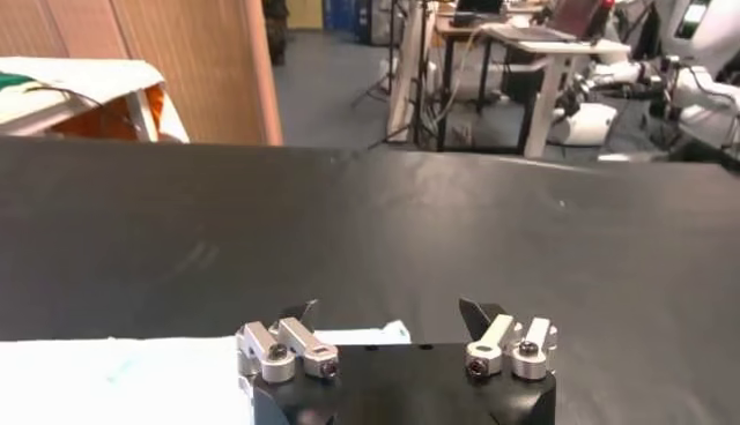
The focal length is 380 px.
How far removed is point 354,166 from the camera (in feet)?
1.625

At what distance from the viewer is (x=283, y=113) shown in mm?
3199

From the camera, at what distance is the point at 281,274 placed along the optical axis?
32.8 cm

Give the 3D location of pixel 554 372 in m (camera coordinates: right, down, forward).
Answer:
(0.120, 0.101, 0.248)

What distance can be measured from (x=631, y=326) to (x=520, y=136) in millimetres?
2131

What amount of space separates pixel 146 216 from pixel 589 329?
426 millimetres

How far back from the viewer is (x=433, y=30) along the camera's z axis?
211.3 centimetres

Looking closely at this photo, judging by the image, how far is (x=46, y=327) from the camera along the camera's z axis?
27.9cm

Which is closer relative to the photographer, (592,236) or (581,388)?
(581,388)

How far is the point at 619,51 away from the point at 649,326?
1324 millimetres

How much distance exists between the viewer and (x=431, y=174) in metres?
0.477

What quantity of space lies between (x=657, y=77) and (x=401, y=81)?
147.3 cm

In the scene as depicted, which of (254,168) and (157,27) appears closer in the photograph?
(254,168)

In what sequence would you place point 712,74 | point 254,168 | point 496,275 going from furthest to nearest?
point 712,74 → point 254,168 → point 496,275

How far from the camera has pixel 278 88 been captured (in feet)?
12.479

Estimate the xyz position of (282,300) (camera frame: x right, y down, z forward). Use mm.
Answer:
(-71, 65, 302)

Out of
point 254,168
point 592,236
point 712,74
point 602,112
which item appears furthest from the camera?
point 602,112

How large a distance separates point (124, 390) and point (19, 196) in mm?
351

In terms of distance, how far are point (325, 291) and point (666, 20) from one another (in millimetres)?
1828

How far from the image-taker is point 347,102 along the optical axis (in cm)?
342.3

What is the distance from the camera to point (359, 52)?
5.207 metres

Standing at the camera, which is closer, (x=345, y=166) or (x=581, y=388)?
(x=581, y=388)

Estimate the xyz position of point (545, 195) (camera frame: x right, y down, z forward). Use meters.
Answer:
(0.199, -0.026, 0.436)
